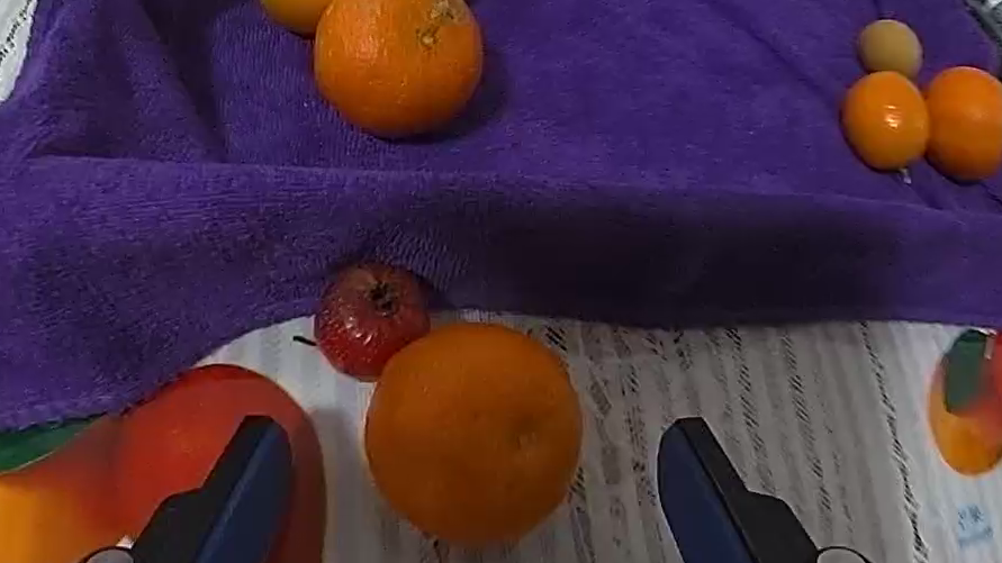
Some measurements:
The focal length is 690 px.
Centring the purple cloth at (163, 189) horizontally in the frame: does it need to travel right or left?
right

Is the big orange at (476, 427) thinner than 7 centimetres across? Return a boolean.
true

in the photo, does the big orange at (476, 427) have to go down or up to get to the purple cloth at (163, 189)?
up

Compared with the purple cloth at (163, 189), which side is the big orange at (476, 427) on in the image, left or right?
right

